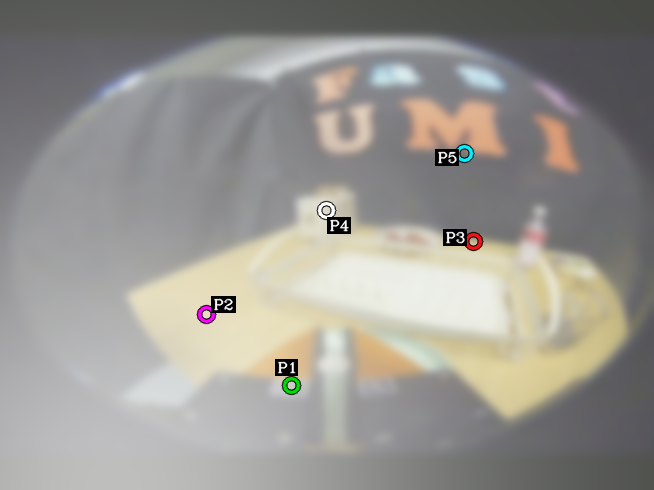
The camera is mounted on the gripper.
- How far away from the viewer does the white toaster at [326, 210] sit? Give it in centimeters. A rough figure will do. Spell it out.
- sixty-two centimetres
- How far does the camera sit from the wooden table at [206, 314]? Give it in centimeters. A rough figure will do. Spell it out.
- thirty-three centimetres
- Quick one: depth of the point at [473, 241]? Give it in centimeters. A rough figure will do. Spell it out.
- sixty-three centimetres
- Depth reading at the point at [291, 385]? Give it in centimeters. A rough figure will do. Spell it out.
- seven centimetres
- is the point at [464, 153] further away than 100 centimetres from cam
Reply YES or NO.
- NO
